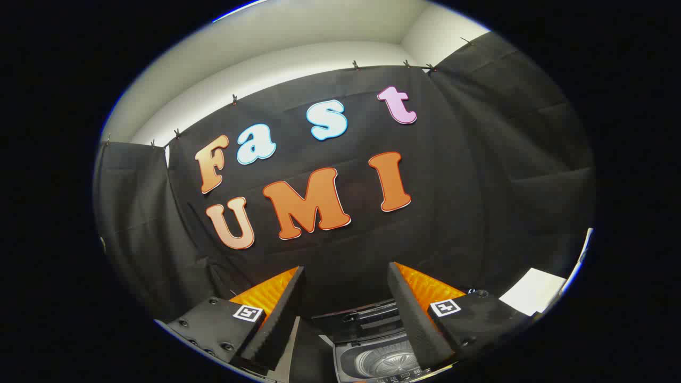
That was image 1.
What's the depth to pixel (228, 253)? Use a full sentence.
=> The camera is separated from pixel (228, 253) by 853 millimeters.
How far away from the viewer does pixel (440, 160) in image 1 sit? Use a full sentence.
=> Measured from the camera, pixel (440, 160) in image 1 is 825 millimeters away.
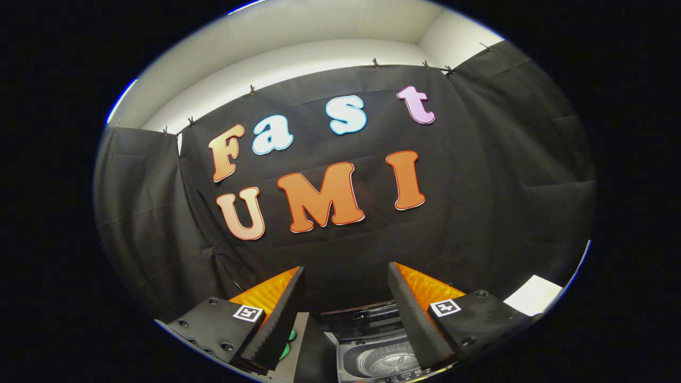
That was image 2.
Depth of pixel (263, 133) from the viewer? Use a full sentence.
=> Looking through the camera, pixel (263, 133) is about 834 millimeters away.
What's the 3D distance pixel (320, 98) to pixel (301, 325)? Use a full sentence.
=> As the crow flies, pixel (320, 98) to pixel (301, 325) is 1135 millimeters.
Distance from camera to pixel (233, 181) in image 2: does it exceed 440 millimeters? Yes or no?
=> Yes
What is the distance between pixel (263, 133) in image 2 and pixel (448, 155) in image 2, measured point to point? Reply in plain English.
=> Straight-line distance, pixel (263, 133) in image 2 to pixel (448, 155) in image 2: 1023 millimeters.
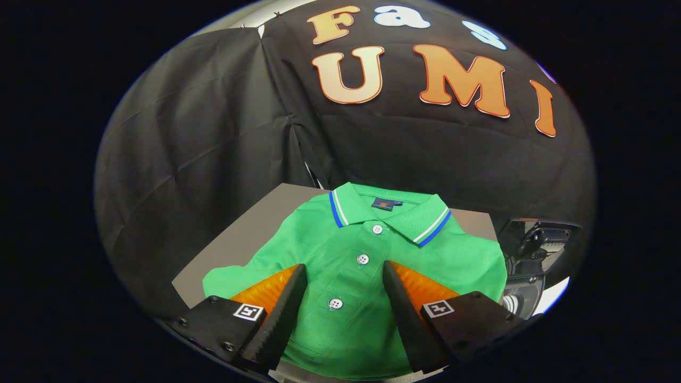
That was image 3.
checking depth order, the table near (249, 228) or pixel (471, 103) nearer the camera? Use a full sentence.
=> Comparing how far the table near (249, 228) and pixel (471, 103) are from the camera, the nearer is the table near (249, 228).
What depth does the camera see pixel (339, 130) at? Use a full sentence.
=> Relative to the camera, pixel (339, 130) sits at a depth of 785 millimeters.
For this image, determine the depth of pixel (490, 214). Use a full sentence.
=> The distance between the lens and pixel (490, 214) is 663 millimeters.
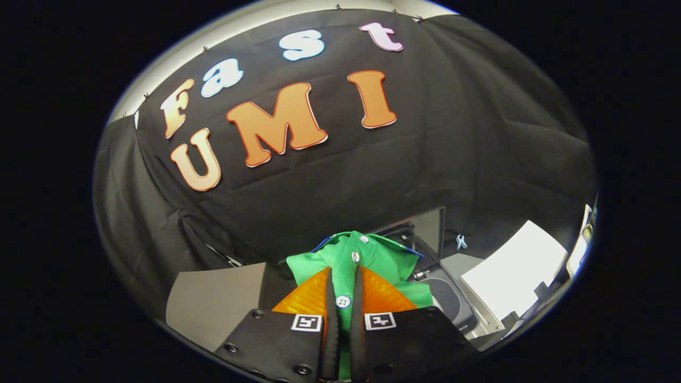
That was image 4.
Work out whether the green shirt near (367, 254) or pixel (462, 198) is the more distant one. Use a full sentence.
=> Of the green shirt near (367, 254) and pixel (462, 198), the more distant from the viewpoint is pixel (462, 198).
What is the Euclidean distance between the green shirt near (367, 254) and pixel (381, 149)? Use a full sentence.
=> distance from the green shirt near (367, 254) to pixel (381, 149) is roughly 663 millimeters
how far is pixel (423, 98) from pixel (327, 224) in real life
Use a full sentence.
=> The vector from pixel (327, 224) to pixel (423, 98) has a length of 854 millimeters.
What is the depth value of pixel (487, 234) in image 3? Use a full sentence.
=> The camera is separated from pixel (487, 234) in image 3 by 178 millimeters.
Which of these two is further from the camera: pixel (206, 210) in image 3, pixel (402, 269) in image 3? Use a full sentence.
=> Comparing how far pixel (206, 210) in image 3 and pixel (402, 269) in image 3 are from the camera, the farther is pixel (206, 210) in image 3.
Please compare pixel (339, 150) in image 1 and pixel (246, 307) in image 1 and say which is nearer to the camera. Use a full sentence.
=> Of pixel (339, 150) in image 1 and pixel (246, 307) in image 1, the lower depth value goes to pixel (246, 307) in image 1.
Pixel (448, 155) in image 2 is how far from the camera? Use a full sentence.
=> The camera depth at pixel (448, 155) in image 2 is 798 millimeters.
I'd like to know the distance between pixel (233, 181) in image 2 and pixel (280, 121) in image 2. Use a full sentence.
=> The segment joining pixel (233, 181) in image 2 and pixel (280, 121) in image 2 has a length of 473 millimeters.
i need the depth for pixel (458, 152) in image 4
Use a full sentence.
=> Along the camera's viewing axis, pixel (458, 152) in image 4 is 748 millimeters out.
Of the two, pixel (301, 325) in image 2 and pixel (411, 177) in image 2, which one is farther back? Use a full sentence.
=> Of the pair pixel (301, 325) in image 2 and pixel (411, 177) in image 2, the one farther out is pixel (411, 177) in image 2.
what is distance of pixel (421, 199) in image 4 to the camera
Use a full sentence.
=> From where the picture was taken, pixel (421, 199) in image 4 is about 872 millimeters away.
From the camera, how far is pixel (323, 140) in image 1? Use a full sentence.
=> The z-distance from the camera to pixel (323, 140) in image 1 is 828 millimeters.
